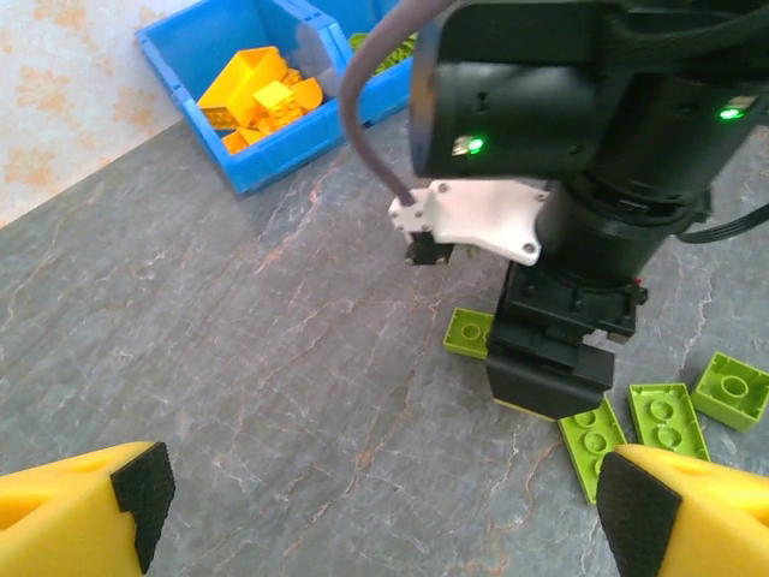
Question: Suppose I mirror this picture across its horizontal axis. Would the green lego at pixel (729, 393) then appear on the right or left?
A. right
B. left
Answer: A.

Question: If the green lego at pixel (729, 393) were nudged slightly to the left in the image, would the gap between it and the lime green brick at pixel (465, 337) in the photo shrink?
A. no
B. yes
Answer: B.

